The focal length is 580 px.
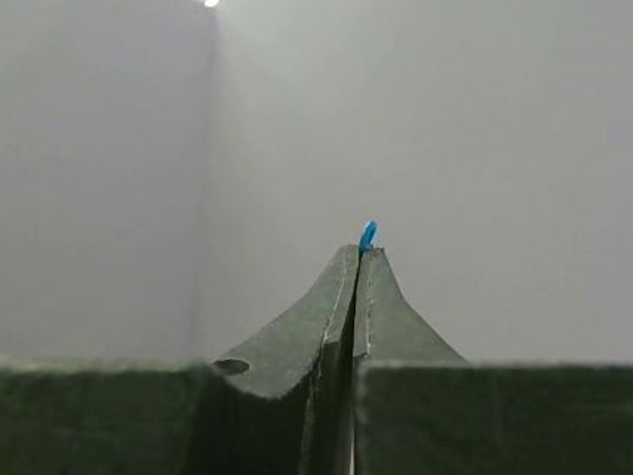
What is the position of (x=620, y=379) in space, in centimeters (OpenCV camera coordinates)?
(1.7, 0.8, 3.2)

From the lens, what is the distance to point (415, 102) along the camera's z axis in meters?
0.937

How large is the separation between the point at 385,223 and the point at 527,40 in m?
0.378

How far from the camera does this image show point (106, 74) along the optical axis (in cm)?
105.5

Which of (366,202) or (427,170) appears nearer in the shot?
(427,170)

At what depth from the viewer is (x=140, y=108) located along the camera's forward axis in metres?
1.117

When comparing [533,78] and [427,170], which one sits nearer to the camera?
[533,78]

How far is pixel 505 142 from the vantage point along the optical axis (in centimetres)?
85.0

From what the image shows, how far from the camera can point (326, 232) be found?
1080 mm

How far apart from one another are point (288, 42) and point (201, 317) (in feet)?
2.031

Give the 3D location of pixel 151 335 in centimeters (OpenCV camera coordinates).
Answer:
(-33.6, 19.9, 125.4)

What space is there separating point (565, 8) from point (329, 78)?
0.428 meters

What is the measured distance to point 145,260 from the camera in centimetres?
120.4

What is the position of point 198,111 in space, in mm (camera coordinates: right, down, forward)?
(-243, -263, 1219)

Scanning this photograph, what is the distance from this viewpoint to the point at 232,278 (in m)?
1.243

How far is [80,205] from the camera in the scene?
1.070 meters

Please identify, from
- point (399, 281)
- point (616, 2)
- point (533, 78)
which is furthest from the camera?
point (399, 281)

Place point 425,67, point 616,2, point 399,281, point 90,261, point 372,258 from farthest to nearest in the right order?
1. point 90,261
2. point 399,281
3. point 425,67
4. point 616,2
5. point 372,258

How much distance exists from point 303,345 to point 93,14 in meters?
1.080

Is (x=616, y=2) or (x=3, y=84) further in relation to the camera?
(x=3, y=84)

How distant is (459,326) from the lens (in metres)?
0.934

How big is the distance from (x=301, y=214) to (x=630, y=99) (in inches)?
23.88

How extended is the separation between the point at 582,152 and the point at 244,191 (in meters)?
0.668
